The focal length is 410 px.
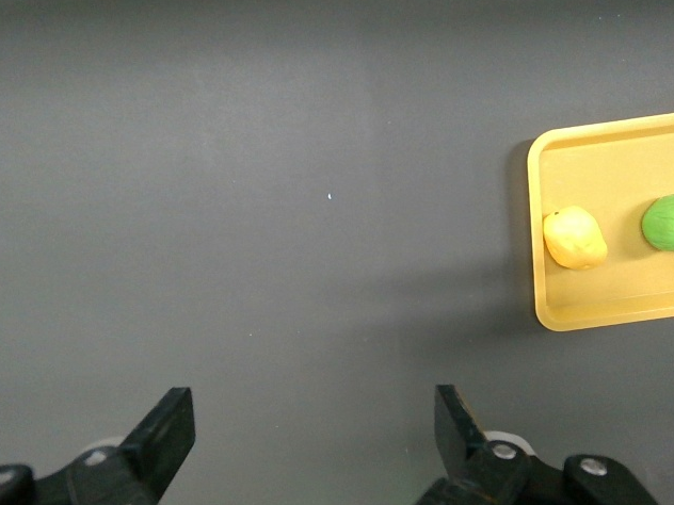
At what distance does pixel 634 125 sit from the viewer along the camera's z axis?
51.1cm

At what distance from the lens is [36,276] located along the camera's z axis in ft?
1.846

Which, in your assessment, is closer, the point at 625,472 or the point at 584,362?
the point at 625,472

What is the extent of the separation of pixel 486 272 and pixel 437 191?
13.1 centimetres

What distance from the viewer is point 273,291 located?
1.856ft

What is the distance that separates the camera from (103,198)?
1.790 ft

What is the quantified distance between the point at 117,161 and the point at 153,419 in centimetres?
50.1

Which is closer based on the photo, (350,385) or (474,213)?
(474,213)

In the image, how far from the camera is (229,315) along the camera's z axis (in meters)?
0.571

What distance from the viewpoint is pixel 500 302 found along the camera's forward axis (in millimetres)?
568

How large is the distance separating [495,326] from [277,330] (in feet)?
0.997

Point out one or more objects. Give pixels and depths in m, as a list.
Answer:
- tray (539, 274): 0.538 m

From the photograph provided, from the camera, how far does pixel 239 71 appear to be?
0.520 metres

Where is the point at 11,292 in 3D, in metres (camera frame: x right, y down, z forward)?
(-0.447, 0.055, 0.566)

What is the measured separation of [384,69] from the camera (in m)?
0.519

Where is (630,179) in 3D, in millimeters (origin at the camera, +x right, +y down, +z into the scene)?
(388, -96, 538)

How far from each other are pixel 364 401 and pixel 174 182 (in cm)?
39.9

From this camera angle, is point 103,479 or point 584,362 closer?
point 103,479
